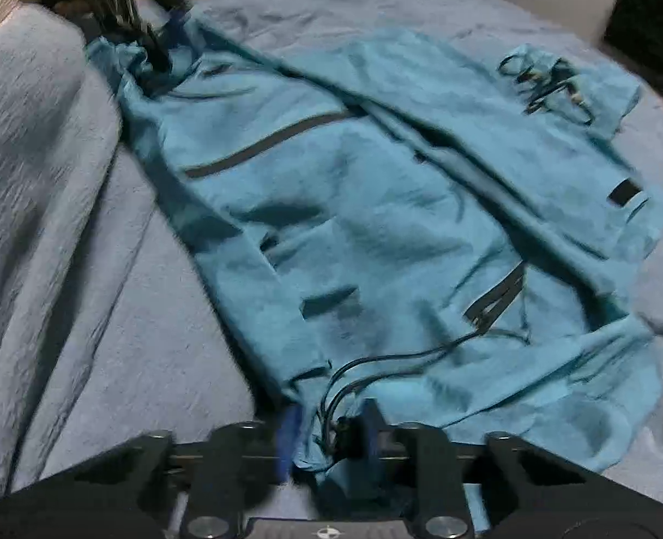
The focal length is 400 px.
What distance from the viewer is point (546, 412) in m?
0.203

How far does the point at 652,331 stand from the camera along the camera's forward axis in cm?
37.9

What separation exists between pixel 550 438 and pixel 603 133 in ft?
2.210

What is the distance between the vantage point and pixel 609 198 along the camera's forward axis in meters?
0.459

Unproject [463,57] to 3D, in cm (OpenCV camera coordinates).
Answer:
(25.3, -41.8, 68.9)

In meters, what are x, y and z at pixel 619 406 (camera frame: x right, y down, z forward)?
(0.174, 0.077, 0.190)

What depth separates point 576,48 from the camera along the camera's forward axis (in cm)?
98.3

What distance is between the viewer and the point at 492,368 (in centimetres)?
22.0

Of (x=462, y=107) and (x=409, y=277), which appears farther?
(x=462, y=107)

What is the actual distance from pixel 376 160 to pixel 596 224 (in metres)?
0.331

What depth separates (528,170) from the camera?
0.492 m

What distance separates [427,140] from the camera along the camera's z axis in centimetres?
48.2

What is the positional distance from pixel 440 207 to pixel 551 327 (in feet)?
0.507

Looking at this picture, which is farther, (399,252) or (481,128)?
(481,128)

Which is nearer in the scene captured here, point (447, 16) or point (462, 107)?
point (462, 107)

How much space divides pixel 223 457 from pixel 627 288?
18.63 inches

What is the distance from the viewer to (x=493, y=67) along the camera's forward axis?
686 mm

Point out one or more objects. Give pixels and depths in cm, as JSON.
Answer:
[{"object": "jacket", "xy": [379, 215], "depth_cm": 27.7}]
